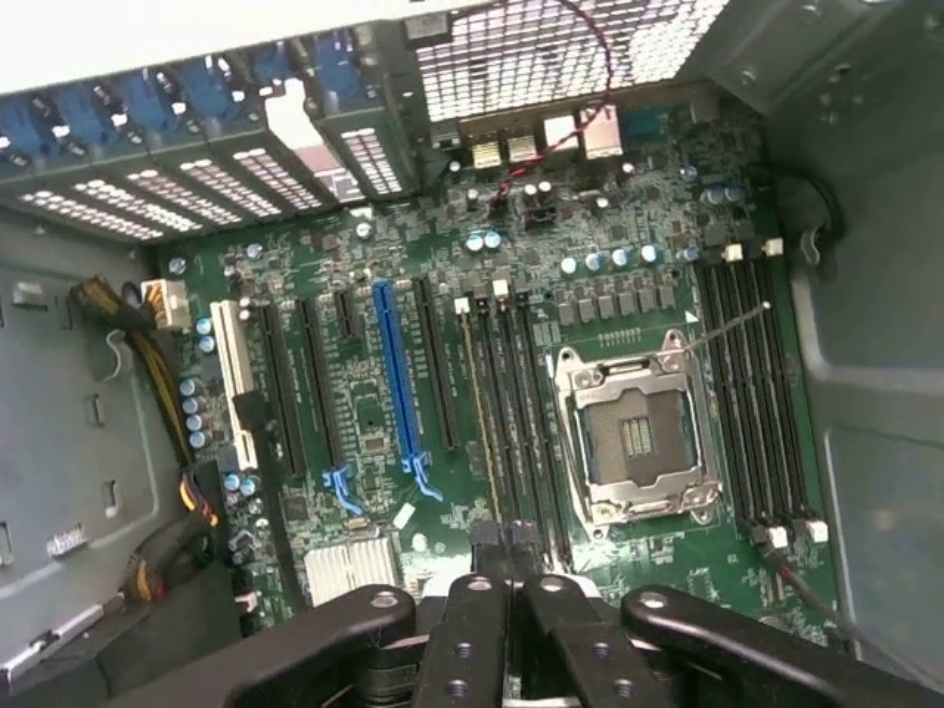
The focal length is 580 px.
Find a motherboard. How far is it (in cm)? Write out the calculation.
Pixel: (562, 350)
Edge pixels: (219, 466), (799, 365)
Span in the image = sqrt((799 - 219)^2 + (466 - 365)^2) = 589 px
Real span: about 30.5 cm
Depth = focal length * real span / span in the image = 580 * 30.5 / 589 = 30.0 cm
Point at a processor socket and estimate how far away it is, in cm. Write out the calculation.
Pixel: (634, 412)
Edge pixels: (624, 359), (649, 516)
Span in the image = sqrt((649 - 624)^2 + (516 - 359)^2) = 159 px
Real span: about 8.2 cm
Depth = focal length * real span / span in the image = 580 * 8.2 / 159 = 29.9 cm
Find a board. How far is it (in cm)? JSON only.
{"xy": [428, 236], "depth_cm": 30.1}
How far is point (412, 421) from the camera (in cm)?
29.8
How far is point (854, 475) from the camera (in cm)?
27.5
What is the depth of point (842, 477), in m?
0.284
